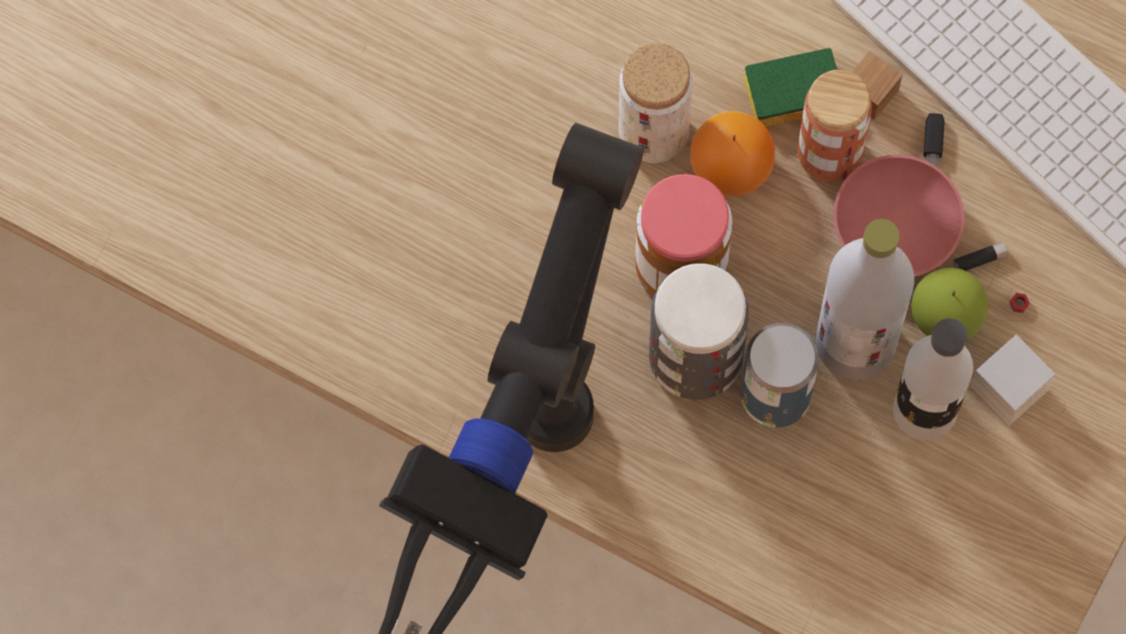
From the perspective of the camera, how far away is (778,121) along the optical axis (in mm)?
3212

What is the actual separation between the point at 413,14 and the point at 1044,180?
62.9 cm

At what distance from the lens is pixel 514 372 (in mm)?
2784

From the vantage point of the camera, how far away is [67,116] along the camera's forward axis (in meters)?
3.23

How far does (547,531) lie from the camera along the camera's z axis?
3743 mm

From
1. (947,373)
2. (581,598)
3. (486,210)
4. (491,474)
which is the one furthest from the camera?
(581,598)

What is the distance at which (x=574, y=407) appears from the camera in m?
3.08

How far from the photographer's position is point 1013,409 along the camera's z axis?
307.8 centimetres

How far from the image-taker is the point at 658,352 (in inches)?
120.35

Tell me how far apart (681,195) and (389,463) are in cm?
82.8

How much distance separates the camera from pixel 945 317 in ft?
10.15

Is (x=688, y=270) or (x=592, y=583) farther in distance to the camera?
(x=592, y=583)

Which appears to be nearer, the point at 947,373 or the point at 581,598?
the point at 947,373

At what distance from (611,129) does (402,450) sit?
684 mm

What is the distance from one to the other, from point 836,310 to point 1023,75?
1.231 ft

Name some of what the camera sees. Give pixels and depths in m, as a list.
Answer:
- can [779, 375]: 3.015 m
- sponge [785, 84]: 3.201 m

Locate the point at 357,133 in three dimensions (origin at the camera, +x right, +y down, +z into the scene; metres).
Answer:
(-0.197, -0.177, 3.221)

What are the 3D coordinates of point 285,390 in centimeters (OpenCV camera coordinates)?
(-31.4, 8.3, 379.7)
